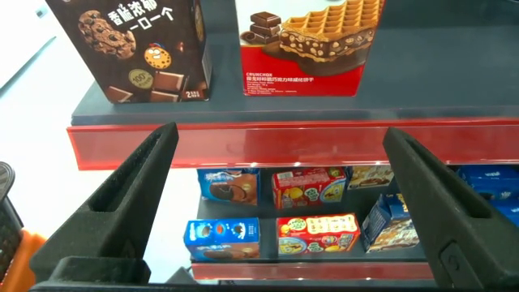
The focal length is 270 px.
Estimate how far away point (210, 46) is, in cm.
26.5
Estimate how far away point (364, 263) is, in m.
0.484
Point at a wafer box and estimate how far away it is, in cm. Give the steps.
Location: (306, 39)
Endpoints: (241, 48), (370, 48)
Apparent span = 370 − 241 = 129 px
Physical span ≈ 8.9 cm
Depth = focal length × physical span / apparent span = 270 × 8.9 / 129 = 18.6 cm
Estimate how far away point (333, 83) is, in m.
0.207
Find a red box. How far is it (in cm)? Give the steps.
Location: (327, 234)
Endpoints: (278, 236), (359, 231)
Apparent span = √((359 − 278)² + (236 − 231)²) = 81 px
Physical span ≈ 13.7 cm
Depth = focal length × physical span / apparent span = 270 × 13.7 / 81 = 45.7 cm
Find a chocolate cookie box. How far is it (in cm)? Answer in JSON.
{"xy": [138, 37], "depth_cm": 17.4}
